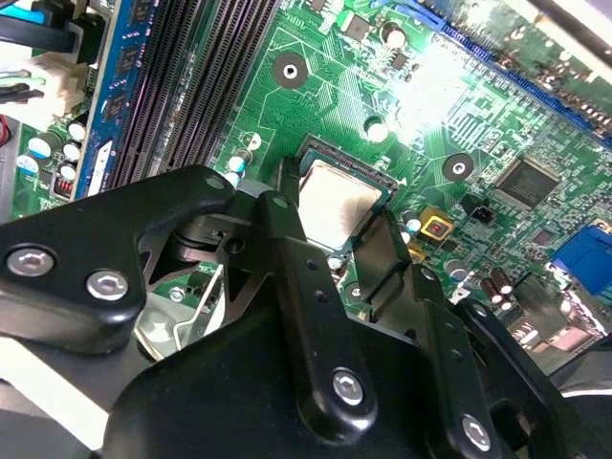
deeper object, the spot at (x=416, y=350) vs the spot at (x=392, y=30): The spot at (x=392, y=30)
Distance (the spot at (x=392, y=30), the spot at (x=410, y=196)): 6.4 cm
nearest to cam (the spot at (x=247, y=70)|the spot at (x=533, y=172)): The spot at (x=247, y=70)
farther from viewpoint the spot at (x=376, y=85) vs the spot at (x=432, y=357): The spot at (x=376, y=85)
the spot at (x=410, y=196) distance from lens: 15.8 cm
the spot at (x=247, y=70) / the spot at (x=533, y=172) distance: 11.8 cm
